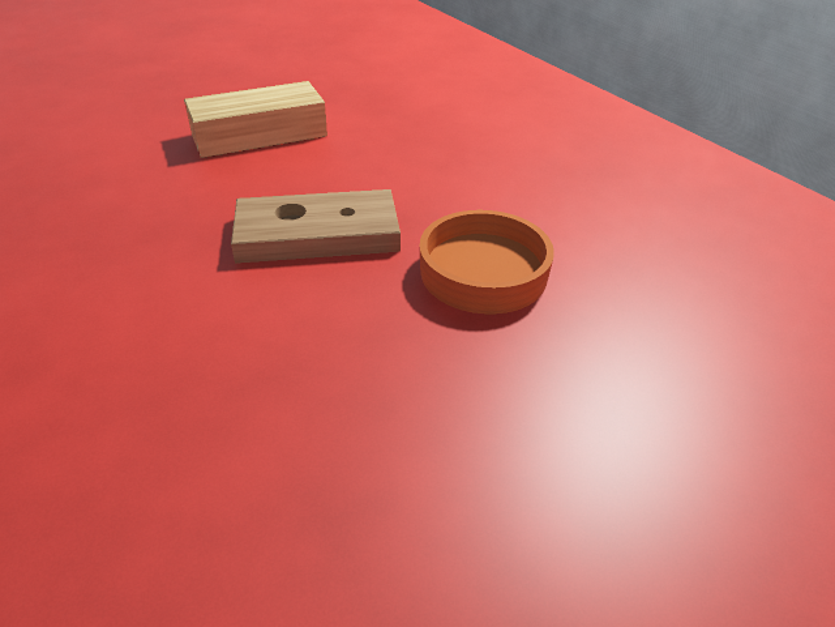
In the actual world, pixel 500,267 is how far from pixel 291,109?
149 millimeters
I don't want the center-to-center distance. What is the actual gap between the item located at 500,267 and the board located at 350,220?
10 millimeters
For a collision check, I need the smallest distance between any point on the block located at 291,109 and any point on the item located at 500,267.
114 millimeters
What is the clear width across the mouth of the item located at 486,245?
46 millimeters
